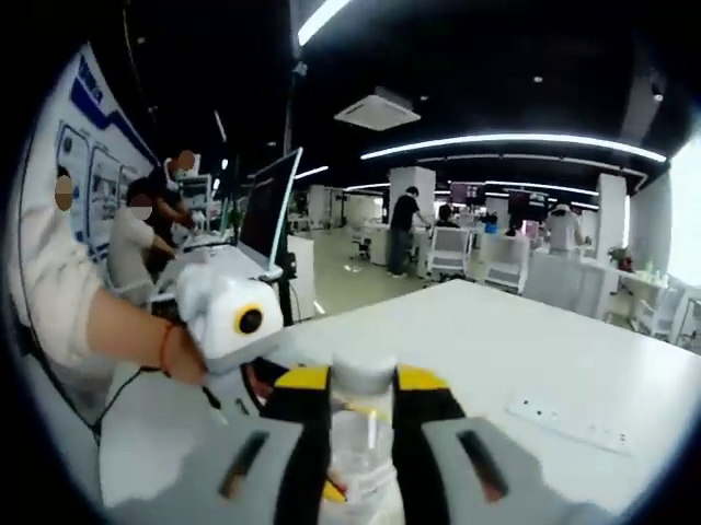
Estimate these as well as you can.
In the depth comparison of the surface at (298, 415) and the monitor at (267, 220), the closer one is the surface at (298, 415).
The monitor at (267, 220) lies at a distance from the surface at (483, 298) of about 72.0 centimeters.
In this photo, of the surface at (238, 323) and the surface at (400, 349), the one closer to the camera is the surface at (238, 323).
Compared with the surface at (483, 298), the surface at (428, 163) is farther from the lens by 461.6 centimeters.
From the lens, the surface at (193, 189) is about 350.4 centimeters away.
